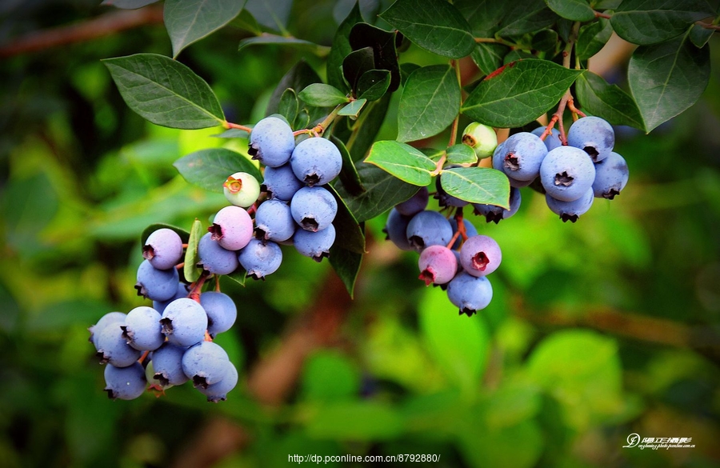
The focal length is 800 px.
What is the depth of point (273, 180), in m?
0.221
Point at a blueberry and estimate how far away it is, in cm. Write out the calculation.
Location: (567, 173)
Edge pixels: (545, 190), (589, 156)
Apparent size = √((589 - 545)² + (190 - 156)²) = 56 px
True size ≈ 1.5 cm
Distance from the camera = focal length × true size / apparent size = 800 × 1.5 / 56 = 21.4 cm
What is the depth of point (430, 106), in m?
0.236
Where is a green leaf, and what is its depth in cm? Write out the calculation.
Location: (518, 93)
Edge pixels: (462, 112), (581, 72)
Apparent size = √((581 - 462)² + (112 - 72)²) = 126 px
True size ≈ 3.6 cm
Distance from the camera = focal length × true size / apparent size = 800 × 3.6 / 126 = 22.9 cm
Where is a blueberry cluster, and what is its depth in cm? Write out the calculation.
Location: (566, 165)
Edge pixels: (493, 160), (627, 170)
Apparent size = √((627 - 493)² + (170 - 160)²) = 134 px
True size ≈ 3.7 cm
Distance from the camera = focal length × true size / apparent size = 800 × 3.7 / 134 = 22.1 cm
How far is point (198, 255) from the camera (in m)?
0.224
